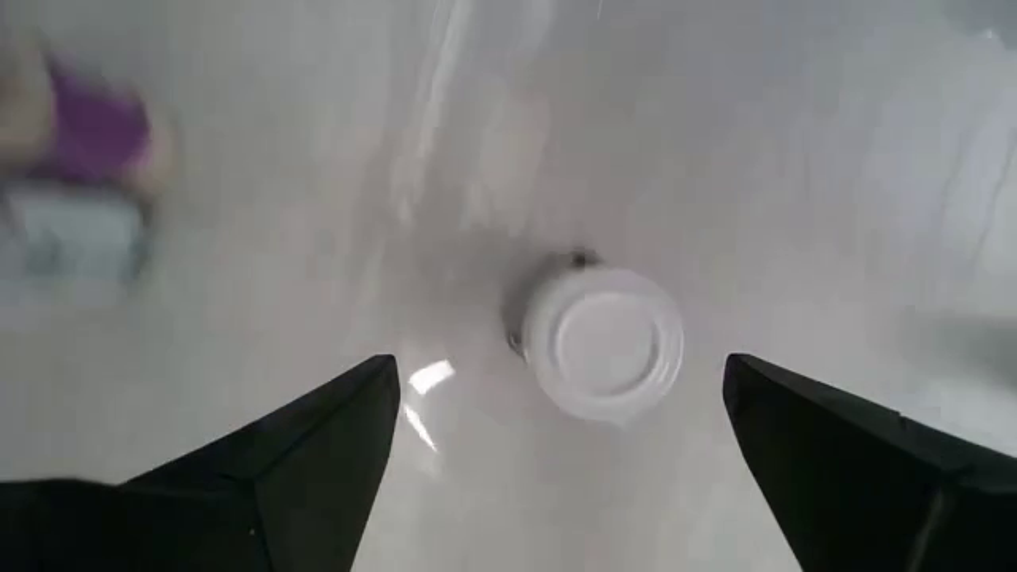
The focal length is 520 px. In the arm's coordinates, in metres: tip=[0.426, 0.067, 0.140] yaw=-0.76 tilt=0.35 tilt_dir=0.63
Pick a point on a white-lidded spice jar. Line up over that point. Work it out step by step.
White-lidded spice jar: pixel (604, 340)
Where the gripper would land: (547, 350)
Offset right in the picture ≈ 0.017 m
Offset up in the picture ≈ 0.002 m
Picture right, in the arm's axes = (cos(yaw), sin(yaw)) = (cos(-0.76), sin(-0.76)) = (0.725, -0.689)
Picture up, in the arm's axes = (-sin(yaw), cos(yaw)) = (0.689, 0.725)
Move = offset right × picture right + offset up × picture up = 0.017 × (0.725, -0.689) + 0.002 × (0.689, 0.725) = (0.014, -0.010) m
Target = tip + move = (0.426, 0.067) + (0.014, -0.010) = (0.440, 0.057) m
Length of the move = √(0.014² + (-0.010)²) = 0.017 m
Lined up before the move (within 0.02 m)? 0.017 < 0.02, so yes
